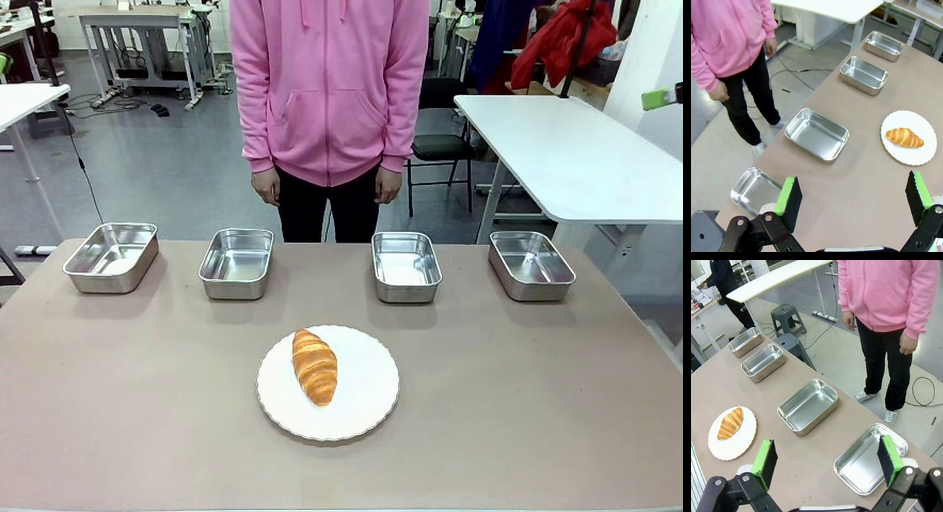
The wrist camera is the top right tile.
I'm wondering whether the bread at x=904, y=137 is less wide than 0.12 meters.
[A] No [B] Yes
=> B
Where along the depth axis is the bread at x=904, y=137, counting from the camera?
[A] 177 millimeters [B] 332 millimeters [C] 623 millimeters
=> C
